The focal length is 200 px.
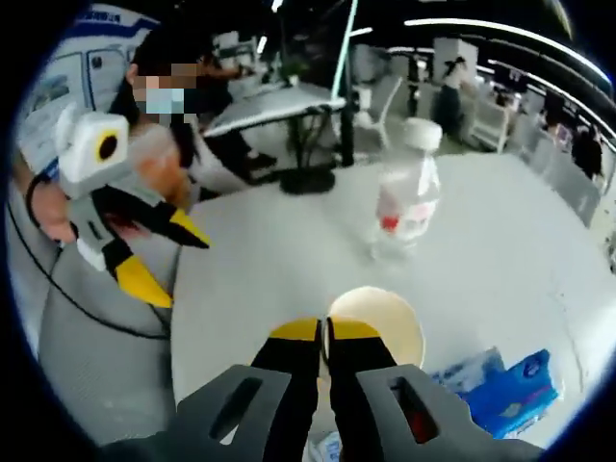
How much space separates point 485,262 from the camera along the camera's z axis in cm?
22.6

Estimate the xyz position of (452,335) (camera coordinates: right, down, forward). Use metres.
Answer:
(0.150, 0.122, 0.166)

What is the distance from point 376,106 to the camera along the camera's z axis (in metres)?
1.28

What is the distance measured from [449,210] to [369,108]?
1519mm

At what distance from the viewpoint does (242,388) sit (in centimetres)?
4.4

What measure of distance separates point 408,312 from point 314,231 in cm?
19.5

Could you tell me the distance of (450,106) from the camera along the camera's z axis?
2288 millimetres

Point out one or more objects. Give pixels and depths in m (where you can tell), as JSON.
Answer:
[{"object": "white paper cup", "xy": [377, 322], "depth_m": 0.118}, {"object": "water bottle", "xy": [407, 202]}]

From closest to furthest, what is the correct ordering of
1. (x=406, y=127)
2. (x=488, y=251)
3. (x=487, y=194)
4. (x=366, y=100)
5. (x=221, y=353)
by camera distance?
(x=406, y=127), (x=221, y=353), (x=488, y=251), (x=487, y=194), (x=366, y=100)

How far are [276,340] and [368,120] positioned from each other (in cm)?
158.6

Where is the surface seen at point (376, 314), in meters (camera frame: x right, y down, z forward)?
(0.039, 0.059, 0.122)

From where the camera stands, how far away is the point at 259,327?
0.19 metres

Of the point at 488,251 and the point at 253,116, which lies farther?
the point at 253,116

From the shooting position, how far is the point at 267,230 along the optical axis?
30.2cm

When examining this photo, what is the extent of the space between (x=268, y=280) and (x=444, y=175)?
0.43 meters

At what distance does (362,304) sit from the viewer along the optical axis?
126mm

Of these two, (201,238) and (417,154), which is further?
(201,238)

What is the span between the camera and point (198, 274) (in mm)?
245
